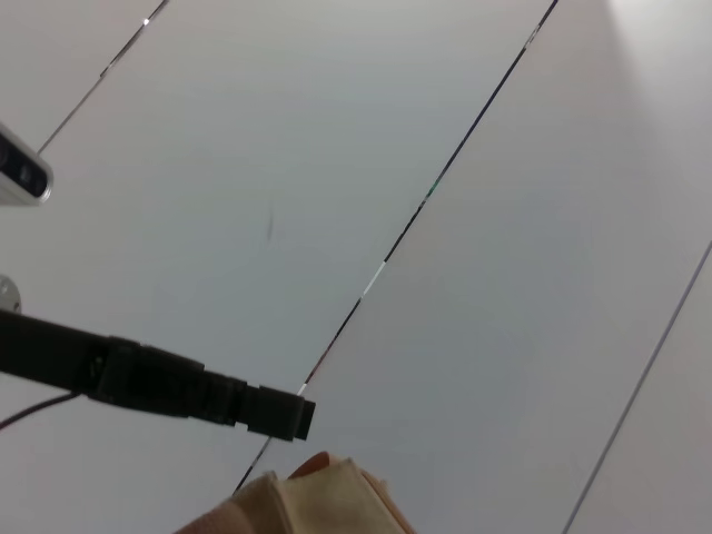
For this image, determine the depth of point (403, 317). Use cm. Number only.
83.6
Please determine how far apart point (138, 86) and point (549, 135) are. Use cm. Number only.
49.6
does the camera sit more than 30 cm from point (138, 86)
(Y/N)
Y
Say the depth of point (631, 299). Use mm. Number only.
674
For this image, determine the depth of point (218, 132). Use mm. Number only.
748
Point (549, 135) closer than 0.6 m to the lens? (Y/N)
N
